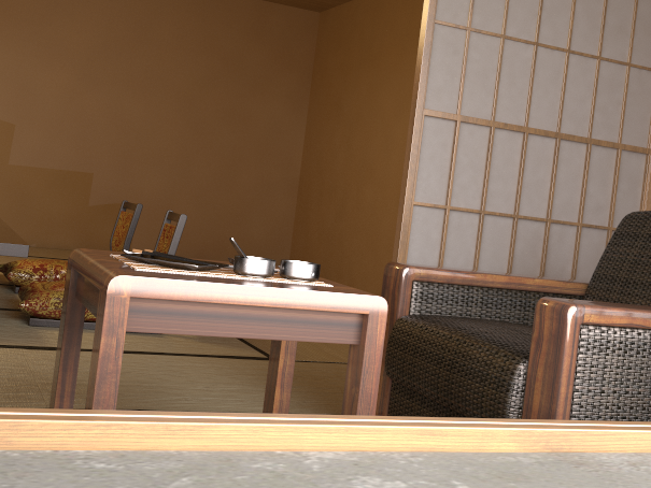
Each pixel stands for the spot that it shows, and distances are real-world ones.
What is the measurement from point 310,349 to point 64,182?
4.69 m

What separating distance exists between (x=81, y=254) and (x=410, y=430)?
1.10 m

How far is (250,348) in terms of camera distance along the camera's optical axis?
13.8 ft

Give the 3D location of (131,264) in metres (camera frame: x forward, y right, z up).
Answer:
(1.89, -0.38, -0.04)

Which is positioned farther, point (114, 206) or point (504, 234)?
point (114, 206)

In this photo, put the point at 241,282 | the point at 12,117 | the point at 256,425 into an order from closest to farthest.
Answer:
the point at 256,425 < the point at 241,282 < the point at 12,117

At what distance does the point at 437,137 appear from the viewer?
3.62 m

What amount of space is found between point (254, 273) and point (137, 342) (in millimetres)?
2247

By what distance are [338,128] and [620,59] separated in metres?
4.14

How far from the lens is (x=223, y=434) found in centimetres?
110

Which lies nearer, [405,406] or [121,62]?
[405,406]

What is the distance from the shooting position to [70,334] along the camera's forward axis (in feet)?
6.94

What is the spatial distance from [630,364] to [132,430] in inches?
47.9

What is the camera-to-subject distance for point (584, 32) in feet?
14.1

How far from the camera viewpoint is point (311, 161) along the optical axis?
8927 millimetres

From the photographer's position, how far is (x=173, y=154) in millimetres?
8722

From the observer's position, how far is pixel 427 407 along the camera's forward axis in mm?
2386

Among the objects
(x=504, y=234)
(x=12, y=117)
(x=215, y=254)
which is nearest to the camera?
(x=504, y=234)

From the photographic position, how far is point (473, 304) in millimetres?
2663

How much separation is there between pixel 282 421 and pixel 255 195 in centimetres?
795

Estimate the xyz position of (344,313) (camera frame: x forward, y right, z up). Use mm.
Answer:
(1866, 38, -134)

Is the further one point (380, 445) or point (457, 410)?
point (457, 410)

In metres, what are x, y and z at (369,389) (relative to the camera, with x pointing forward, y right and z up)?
(1.87, 0.09, -0.28)
